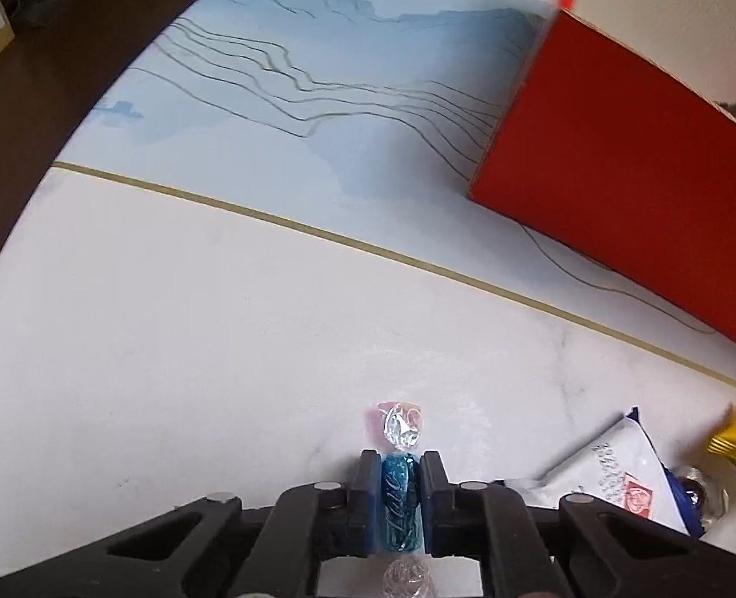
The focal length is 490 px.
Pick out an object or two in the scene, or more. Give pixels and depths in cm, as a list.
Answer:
- blue twist-wrapped candy (402,505): 13.1 cm
- white table (145,336): 18.0 cm

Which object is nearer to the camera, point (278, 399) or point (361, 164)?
point (278, 399)

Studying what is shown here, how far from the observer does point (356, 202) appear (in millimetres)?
214

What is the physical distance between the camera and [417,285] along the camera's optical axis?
7.89 inches

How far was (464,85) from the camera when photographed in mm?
255

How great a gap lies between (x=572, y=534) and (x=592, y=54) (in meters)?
0.136

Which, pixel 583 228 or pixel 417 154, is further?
pixel 417 154

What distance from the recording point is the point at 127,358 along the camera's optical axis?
176 mm

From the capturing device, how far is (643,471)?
0.156m

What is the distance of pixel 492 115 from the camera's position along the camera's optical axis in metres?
0.248

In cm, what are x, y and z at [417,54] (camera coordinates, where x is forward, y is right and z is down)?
(26.3, 2.7, -14.6)

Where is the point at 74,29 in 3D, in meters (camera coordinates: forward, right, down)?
(1.330, -1.072, -1.007)

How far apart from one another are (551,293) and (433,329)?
0.059 m

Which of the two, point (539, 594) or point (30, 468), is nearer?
point (539, 594)

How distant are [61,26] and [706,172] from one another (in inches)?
79.14

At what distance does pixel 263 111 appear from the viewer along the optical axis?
9.16 inches

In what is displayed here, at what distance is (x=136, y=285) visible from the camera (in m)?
0.188

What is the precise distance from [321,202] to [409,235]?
41mm
